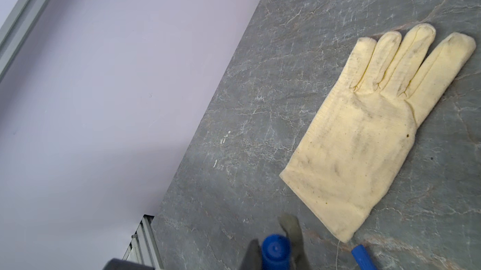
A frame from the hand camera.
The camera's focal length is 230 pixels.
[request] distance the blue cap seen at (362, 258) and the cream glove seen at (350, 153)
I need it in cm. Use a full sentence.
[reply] The 3D distance between the blue cap seen at (362, 258) and the cream glove seen at (350, 153) comes to 10.4 cm.
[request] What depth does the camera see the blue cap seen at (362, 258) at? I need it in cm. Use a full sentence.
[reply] The z-distance from the camera to the blue cap seen at (362, 258) is 22.5 cm.
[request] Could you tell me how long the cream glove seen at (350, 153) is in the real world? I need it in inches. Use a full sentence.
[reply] Tip to tip, the cream glove seen at (350, 153) measures about 9.7 in.
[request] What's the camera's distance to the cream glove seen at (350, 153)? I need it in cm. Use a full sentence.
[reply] In camera coordinates, the cream glove seen at (350, 153) has a depth of 28.0 cm.
